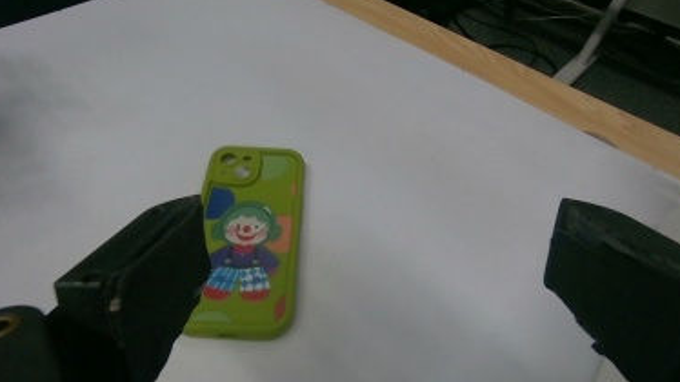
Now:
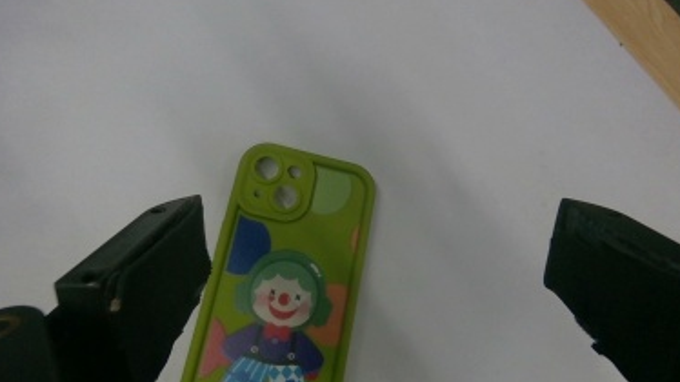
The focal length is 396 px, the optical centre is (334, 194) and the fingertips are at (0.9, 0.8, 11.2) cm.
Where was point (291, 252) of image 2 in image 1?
[249, 202]
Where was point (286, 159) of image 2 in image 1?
[241, 153]
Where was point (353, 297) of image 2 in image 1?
[298, 222]
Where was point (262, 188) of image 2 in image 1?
[226, 169]
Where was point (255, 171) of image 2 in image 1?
[220, 161]
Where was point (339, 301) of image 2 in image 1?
[287, 225]
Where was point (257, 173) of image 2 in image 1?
[222, 162]
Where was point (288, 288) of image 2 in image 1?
[249, 222]
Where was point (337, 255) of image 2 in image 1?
[282, 200]
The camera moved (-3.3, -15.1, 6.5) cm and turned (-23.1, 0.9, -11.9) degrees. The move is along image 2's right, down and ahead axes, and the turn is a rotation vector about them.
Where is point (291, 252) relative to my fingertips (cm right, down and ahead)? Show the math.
Match in image 1: (249, 202)
Lens distortion: small
Corrected for the turn = (249, 202) rotated by (23.1, -0.9, 11.9) degrees = (253, 14)
Parallax in y = 14 - 252 = -238 px
Pixels from centre = 14 - 194 = -180 px
Depth = (focal length * move down - pixels from centre * move ahead) / parallax = (396 * (-15.1) - (-180) * 6.5) / (-238) = (-5979.6 - (-1170)) / (-238) = -4809.6 / (-238) = 20.2 cm
Right of the camera = (x - centre x) * depth / focal length = (291 - 334) * 20.2 / 396 = -2.2 cm
Down from the camera = (y - centre y) * depth / focal length = (252 - 194) * 20.2 / 396 = 3.0 cm
Offset = (right, down, depth) - fingertips = (-2.2, 3.0, 20.2) - (0.9, 0.8, 11.2) = (-3.1, 2.2, 9.0) cm
Would closing now pinch that exact spot? no
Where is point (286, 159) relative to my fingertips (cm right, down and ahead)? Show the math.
Match in image 1: (241, 153)
Lens distortion: small
Corrected for the turn = (241, 153) rotated by (23.1, -0.9, 11.9) degrees = (250, -48)
Parallax in y = -48 - 159 = -207 px
Pixels from centre = -48 - 194 = -242 px
Depth = (focal length * move down - pixels from centre * move ahead) / parallax = (396 * (-15.1) - (-242) * 6.5) / (-207) = (-5979.6 - (-1573)) / (-207) = -4406.6 / (-207) = 21.3 cm
Right of the camera = (x - centre x) * depth / focal length = (286 - 334) * 21.3 / 396 = -2.6 cm
Down from the camera = (y - centre y) * depth / focal length = (159 - 194) * 21.3 / 396 = -1.9 cm
Offset = (right, down, depth) - fingertips = (-2.6, -1.9, 21.3) - (0.9, 0.8, 11.2) = (-3.5, -2.7, 10.1) cm
Would closing now pinch that exact spot? no
